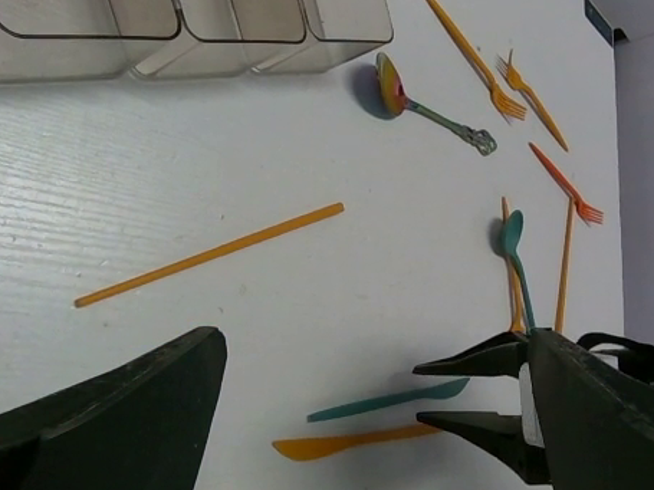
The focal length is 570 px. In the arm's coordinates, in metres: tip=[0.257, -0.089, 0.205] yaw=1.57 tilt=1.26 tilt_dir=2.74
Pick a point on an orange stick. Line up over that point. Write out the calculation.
Orange stick: at (212, 256)
Spot straight below the gripper: (79, 358)
Gap right in the image ≈ 0.067 m
Gap up in the image ≈ 0.062 m
Image right, in the arm's axes = (cos(yaw), sin(yaw)) = (cos(1.57), sin(1.57)) = (0.001, 1.000)
Image up, in the arm's axes = (-sin(yaw), cos(yaw)) = (-1.000, 0.001)
Move = gap right * image right + gap up * image up = 0.067 * (0.001, 1.000) + 0.062 * (-1.000, 0.001) = (-0.062, 0.067) m
Target = tip + move = (0.257, -0.089) + (-0.062, 0.067) = (0.195, -0.022) m
Distance to move = sqrt((-0.062)^2 + 0.067^2) = 0.091 m
Lined up before moving (within 0.02 m)? 0.091 >= 0.02, so no
